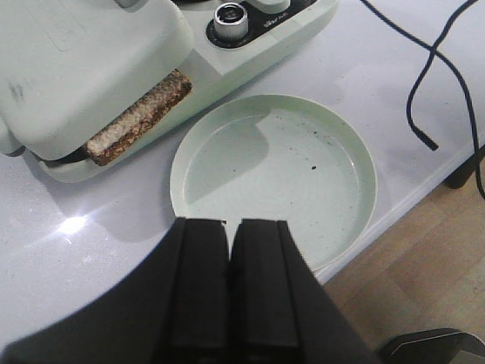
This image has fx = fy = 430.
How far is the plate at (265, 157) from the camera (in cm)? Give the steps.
Real span ≈ 18.2 cm
Opposite edges: (183, 139), (373, 207)
Apparent span = √((373 - 183)² + (207 - 139)²) = 202 px
Depth = focal length · real span / apparent span = 430 · 18.2 / 202 = 38.7 cm
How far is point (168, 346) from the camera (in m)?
0.07
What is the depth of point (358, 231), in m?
0.36
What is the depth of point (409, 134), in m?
0.42
